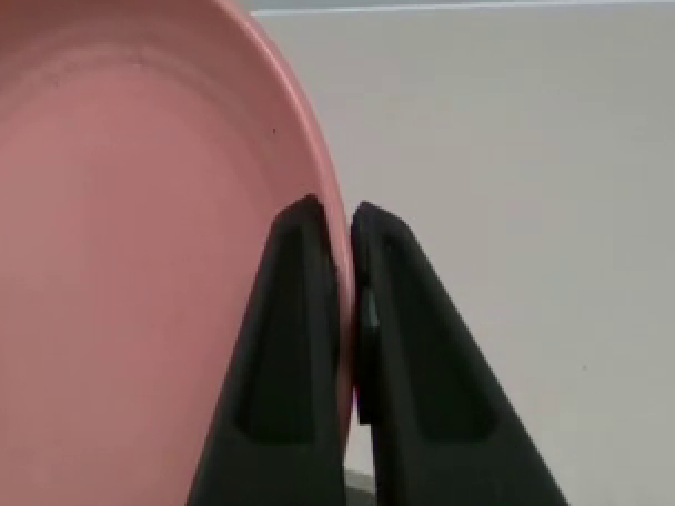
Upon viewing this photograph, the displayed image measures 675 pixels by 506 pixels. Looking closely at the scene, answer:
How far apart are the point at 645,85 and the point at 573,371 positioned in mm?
280

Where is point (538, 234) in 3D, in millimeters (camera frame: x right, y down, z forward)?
(128, -12, 476)

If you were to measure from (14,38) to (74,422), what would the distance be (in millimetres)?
89

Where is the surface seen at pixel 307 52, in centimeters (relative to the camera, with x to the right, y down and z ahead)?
(-3.1, -19.9, 71.6)

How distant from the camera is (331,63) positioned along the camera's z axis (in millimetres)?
689

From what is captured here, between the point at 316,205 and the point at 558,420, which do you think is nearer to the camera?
the point at 316,205

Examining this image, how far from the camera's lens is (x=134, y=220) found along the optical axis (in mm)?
154

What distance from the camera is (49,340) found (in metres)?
0.16

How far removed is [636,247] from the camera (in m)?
0.45

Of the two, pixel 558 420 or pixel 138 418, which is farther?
pixel 558 420

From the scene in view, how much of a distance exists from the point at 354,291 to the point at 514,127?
19.11 inches

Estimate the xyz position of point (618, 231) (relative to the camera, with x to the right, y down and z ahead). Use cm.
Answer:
(17.4, -1.3, 46.4)

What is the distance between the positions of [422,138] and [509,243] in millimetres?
138

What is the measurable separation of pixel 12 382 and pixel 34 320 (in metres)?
0.02

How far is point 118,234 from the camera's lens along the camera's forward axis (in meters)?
0.15

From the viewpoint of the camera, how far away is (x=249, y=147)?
5.47 inches

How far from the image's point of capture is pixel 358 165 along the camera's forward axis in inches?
22.33

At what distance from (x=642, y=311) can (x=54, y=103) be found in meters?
0.35

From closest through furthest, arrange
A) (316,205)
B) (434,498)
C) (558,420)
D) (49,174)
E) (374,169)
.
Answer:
(434,498), (316,205), (49,174), (558,420), (374,169)

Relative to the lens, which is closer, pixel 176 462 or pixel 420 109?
pixel 176 462

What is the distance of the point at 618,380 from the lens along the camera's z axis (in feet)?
1.27

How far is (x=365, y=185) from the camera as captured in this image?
1.793 feet

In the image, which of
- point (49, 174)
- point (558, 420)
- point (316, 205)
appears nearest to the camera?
point (316, 205)
